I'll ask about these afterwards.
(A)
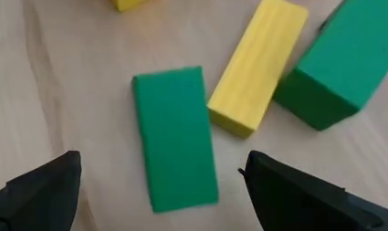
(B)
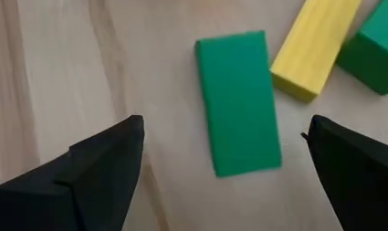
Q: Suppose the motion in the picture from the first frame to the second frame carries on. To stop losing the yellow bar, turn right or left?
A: right
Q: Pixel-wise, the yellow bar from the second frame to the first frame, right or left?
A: left
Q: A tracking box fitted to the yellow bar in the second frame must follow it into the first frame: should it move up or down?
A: down
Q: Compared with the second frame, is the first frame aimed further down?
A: no
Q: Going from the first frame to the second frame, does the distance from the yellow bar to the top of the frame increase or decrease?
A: decrease
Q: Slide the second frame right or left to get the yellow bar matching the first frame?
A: left
